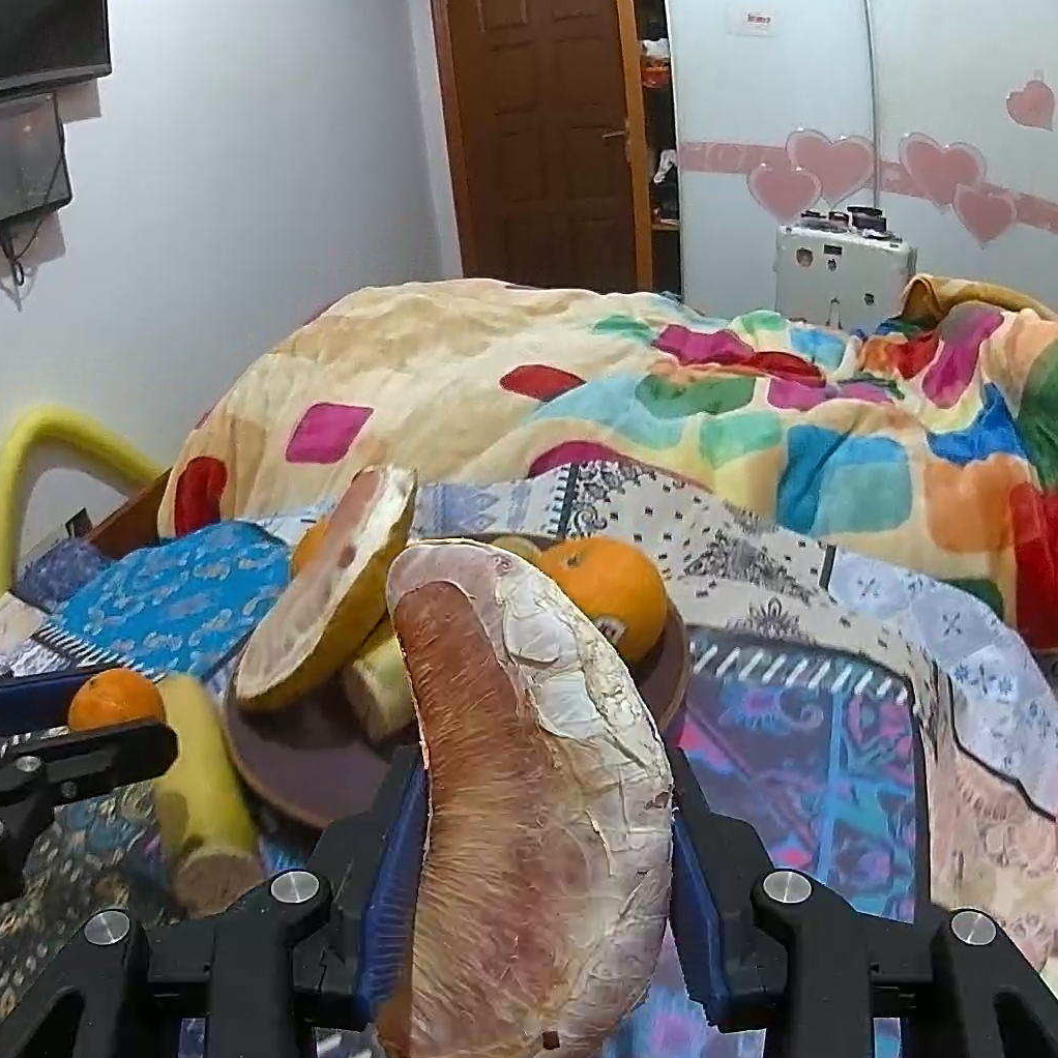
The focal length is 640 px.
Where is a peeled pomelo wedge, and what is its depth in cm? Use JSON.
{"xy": [549, 843], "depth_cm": 9.2}
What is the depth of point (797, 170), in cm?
145.8
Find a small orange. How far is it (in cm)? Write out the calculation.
Pixel: (606, 577)
Opposite edges: (572, 539), (661, 635)
Span in the image = sqrt((661 - 572)^2 + (635 - 539)^2) = 131 px
True span ≈ 5.2 cm
Distance = focal length * true span / span in the image = 640 * 5.2 / 131 = 25.4 cm
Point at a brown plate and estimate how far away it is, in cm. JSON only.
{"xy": [306, 759], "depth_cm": 23.4}
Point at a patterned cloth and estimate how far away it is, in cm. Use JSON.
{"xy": [1026, 460], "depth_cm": 44.9}
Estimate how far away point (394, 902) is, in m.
0.08
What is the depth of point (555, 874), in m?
0.09
